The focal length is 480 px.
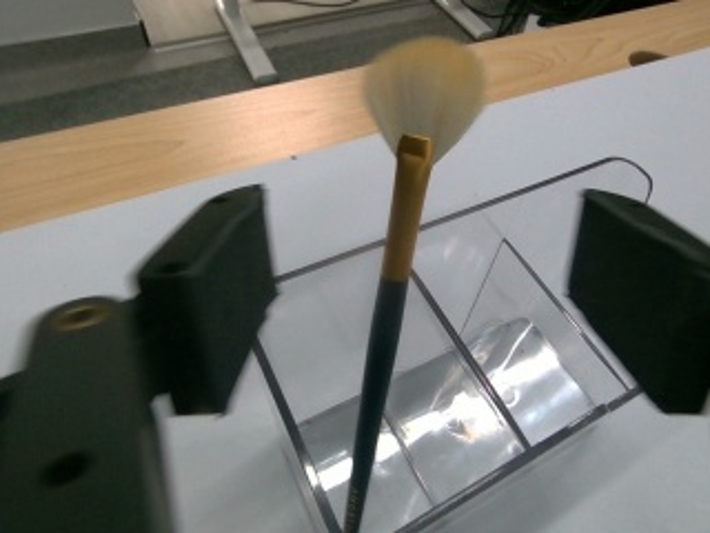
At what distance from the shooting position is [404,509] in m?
0.177

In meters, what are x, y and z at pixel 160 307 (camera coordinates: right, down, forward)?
(-0.029, 0.006, 0.076)

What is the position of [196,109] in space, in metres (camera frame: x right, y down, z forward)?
(-0.111, -0.111, 0.350)

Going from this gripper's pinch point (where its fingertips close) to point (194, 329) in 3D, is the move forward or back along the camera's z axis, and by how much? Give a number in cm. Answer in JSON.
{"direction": "back", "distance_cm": 3.0}

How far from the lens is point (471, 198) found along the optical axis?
0.279 metres

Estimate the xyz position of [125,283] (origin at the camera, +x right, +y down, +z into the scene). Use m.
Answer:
(-0.107, 0.008, 0.235)

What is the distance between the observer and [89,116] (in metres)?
1.385

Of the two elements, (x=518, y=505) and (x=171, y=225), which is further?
(x=171, y=225)

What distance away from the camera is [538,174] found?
0.292 m

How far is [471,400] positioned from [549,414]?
0.105 feet

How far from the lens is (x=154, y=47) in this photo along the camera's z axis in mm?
1602

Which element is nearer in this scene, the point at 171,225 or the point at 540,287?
the point at 540,287

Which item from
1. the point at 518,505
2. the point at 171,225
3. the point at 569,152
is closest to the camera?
the point at 518,505

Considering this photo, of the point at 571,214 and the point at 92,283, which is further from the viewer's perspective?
the point at 92,283

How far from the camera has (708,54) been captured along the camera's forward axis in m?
0.390

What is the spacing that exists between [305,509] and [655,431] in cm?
15.1

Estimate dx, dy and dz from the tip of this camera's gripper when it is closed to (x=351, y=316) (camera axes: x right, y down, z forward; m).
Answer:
(-0.015, 0.021, 0.052)

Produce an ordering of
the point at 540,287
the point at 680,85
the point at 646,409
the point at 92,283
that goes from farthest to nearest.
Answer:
1. the point at 680,85
2. the point at 92,283
3. the point at 646,409
4. the point at 540,287

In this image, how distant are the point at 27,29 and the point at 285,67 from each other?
0.727 metres

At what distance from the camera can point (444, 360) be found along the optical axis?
0.212 metres

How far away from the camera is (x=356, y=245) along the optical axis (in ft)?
0.840

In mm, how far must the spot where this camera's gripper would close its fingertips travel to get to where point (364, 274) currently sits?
28

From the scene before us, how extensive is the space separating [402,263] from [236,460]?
4.62 inches

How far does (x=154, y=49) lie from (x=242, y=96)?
1469 millimetres

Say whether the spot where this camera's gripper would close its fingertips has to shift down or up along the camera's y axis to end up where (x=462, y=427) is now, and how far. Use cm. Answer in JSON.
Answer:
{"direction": "down", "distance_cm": 7.1}

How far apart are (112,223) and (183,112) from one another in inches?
4.94

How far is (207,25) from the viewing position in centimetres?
168.6
